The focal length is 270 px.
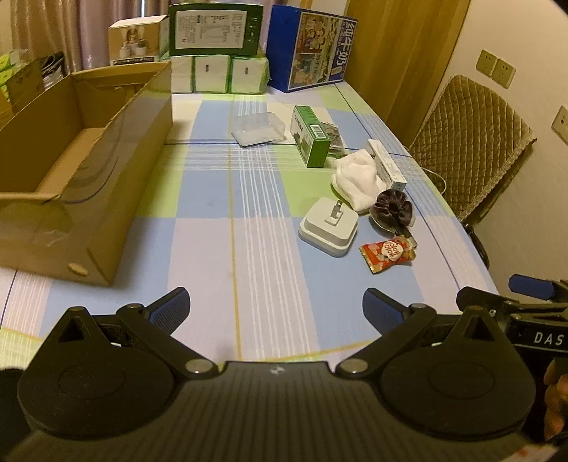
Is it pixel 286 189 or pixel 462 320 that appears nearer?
pixel 462 320

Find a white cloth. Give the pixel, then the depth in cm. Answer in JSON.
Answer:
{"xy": [357, 180], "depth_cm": 36.3}

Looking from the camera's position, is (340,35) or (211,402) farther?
(340,35)

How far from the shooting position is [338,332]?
248 millimetres

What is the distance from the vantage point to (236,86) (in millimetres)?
564

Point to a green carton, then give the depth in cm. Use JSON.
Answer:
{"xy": [310, 136], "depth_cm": 39.6}

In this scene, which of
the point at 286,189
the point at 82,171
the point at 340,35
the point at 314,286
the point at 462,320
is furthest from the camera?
the point at 340,35

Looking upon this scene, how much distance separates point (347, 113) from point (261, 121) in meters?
0.236

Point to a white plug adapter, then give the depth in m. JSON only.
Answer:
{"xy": [328, 226], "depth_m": 0.303}

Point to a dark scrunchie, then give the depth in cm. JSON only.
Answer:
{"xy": [392, 211], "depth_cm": 34.0}

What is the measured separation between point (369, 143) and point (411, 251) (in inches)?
9.02

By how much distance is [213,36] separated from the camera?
46.0cm

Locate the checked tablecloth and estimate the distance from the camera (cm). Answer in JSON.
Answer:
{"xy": [249, 249], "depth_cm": 30.1}

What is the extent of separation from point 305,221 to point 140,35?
57.0 centimetres

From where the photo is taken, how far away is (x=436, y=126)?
851mm

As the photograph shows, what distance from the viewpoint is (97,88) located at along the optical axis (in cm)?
35.8

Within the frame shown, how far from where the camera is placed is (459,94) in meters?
0.716

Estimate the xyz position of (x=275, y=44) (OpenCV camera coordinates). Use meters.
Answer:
(-0.004, -0.447, 0.548)

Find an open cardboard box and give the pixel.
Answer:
(75, 171)

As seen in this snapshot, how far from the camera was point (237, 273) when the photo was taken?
0.278 metres

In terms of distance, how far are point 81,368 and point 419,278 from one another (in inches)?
13.95

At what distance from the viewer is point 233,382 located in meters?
0.054

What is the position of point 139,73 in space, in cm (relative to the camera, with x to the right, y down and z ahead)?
(-23.6, -26.0, 35.5)
